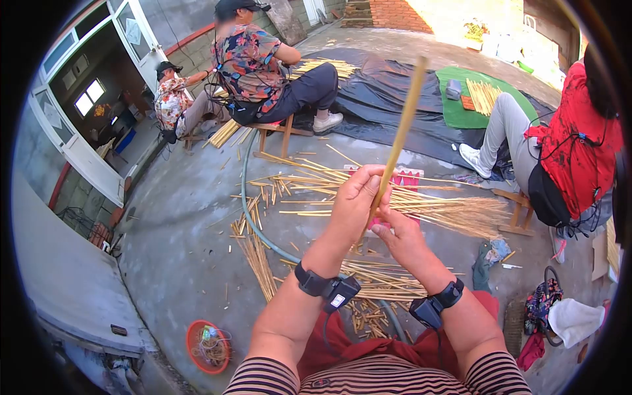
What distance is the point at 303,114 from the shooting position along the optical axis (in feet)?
4.930

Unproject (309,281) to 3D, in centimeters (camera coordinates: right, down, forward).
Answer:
(-1.8, 12.5, 28.5)

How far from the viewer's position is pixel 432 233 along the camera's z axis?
0.830 meters

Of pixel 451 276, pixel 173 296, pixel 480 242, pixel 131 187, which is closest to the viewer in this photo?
pixel 451 276

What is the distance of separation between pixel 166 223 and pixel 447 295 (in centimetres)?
167.3

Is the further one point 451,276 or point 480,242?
point 480,242

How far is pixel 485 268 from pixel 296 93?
1.223 metres

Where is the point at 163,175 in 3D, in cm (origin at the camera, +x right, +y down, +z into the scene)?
(-152.3, -21.2, 151.0)

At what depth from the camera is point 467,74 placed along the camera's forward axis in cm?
109.3

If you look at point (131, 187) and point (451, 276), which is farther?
point (131, 187)

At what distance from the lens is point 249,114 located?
920 millimetres

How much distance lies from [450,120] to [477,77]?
69.6 centimetres

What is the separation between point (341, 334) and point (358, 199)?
34.6cm

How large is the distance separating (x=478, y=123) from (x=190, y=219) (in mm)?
1925

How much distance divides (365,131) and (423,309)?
114.4cm

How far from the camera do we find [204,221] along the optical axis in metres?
1.097

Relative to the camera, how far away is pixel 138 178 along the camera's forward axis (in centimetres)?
162.4

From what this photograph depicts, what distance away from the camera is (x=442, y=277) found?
0.267m

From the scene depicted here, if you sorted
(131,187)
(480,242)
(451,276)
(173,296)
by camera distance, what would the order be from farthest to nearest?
(131,187) > (173,296) > (480,242) > (451,276)

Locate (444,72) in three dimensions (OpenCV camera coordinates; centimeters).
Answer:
(97.2, -98.2, 114.8)

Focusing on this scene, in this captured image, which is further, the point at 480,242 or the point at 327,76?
the point at 327,76

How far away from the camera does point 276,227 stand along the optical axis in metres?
0.988

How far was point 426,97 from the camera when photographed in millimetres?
1139
